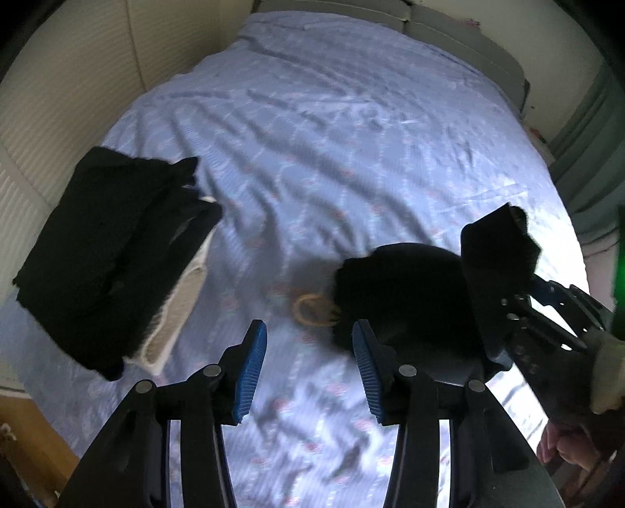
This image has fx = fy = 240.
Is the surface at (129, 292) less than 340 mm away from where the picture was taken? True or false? True.
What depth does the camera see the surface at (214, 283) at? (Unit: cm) Roughly 28.0 cm.
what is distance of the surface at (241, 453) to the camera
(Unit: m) 0.211 m, roughly.
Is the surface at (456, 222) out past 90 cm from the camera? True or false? False.
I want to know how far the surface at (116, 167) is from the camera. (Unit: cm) 22.6 cm from the camera.
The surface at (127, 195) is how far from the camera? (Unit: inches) 8.0 in from the camera.
